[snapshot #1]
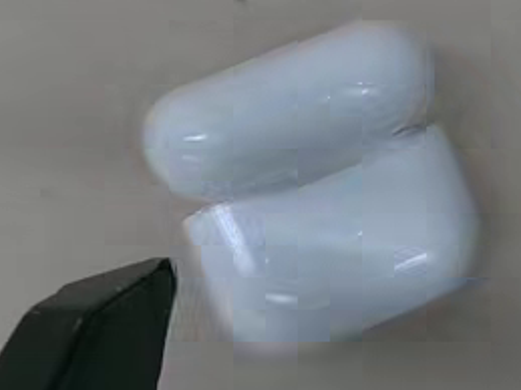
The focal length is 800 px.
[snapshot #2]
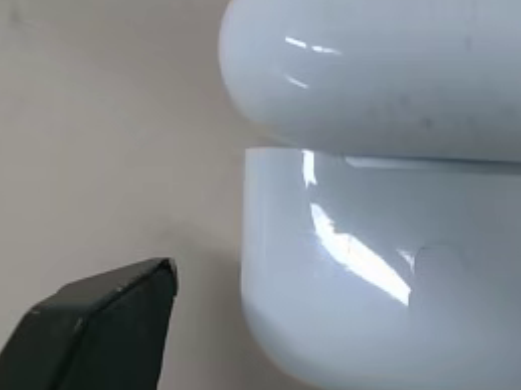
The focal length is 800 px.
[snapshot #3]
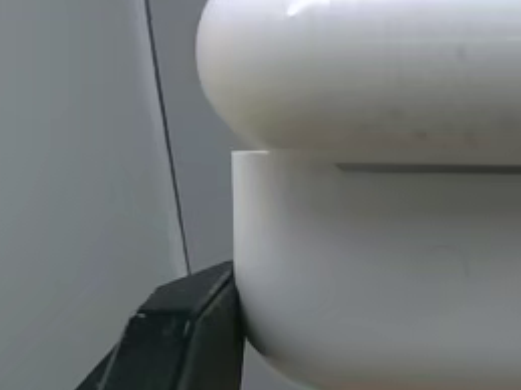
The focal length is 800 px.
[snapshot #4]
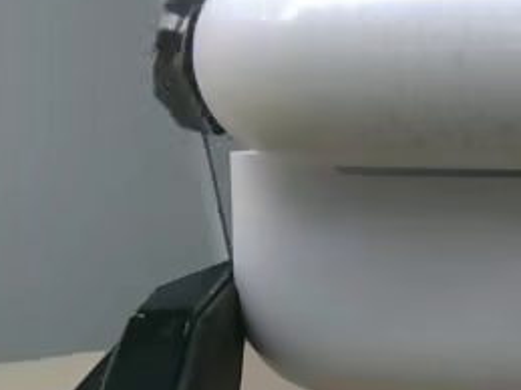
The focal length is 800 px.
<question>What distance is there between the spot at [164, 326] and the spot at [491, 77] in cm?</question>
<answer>3.9</answer>
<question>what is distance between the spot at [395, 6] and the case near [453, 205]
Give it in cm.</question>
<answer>2.3</answer>
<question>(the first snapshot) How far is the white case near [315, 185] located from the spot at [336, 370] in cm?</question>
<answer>3.4</answer>
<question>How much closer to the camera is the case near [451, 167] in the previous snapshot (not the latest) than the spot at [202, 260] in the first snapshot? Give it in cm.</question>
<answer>6.8</answer>
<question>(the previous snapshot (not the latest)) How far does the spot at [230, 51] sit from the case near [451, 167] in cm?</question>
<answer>2.5</answer>
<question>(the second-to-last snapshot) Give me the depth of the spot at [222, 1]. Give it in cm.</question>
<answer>7.8</answer>
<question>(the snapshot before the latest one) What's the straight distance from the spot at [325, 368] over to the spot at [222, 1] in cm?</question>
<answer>4.1</answer>
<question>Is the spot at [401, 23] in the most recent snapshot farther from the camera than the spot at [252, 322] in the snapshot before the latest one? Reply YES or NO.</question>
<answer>NO</answer>
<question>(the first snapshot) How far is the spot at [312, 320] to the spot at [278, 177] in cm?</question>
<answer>2.7</answer>
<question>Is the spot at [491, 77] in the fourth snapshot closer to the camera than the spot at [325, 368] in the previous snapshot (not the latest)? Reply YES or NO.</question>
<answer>YES</answer>
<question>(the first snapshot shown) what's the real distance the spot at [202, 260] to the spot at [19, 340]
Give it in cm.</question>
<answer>7.6</answer>
